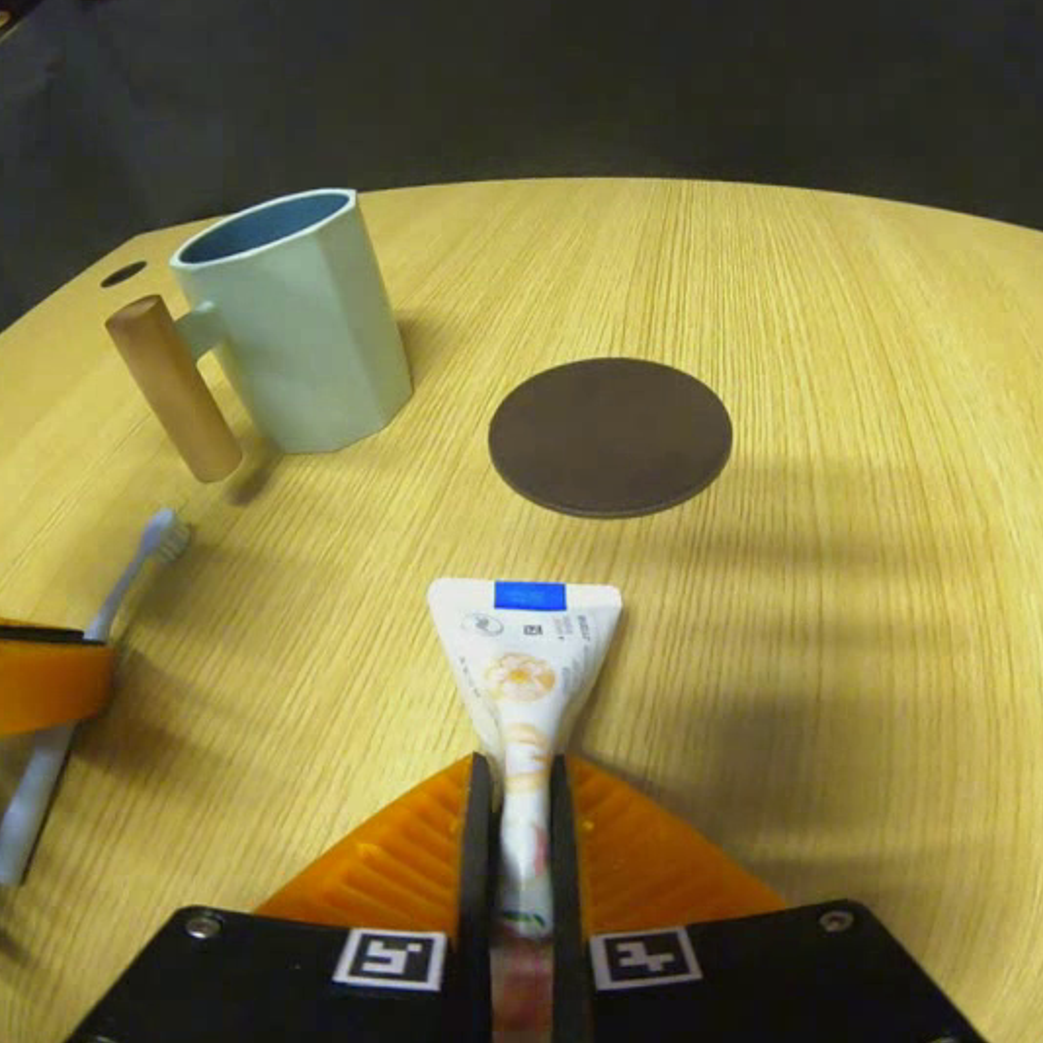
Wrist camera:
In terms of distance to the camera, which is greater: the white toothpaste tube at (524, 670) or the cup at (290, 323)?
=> The cup.
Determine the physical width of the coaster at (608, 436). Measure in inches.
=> 3.5 in.
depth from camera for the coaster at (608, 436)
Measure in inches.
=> 8.8 in.
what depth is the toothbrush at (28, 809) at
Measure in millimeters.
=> 135 mm.
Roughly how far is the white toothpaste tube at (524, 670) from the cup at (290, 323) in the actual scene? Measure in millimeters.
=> 149 mm.
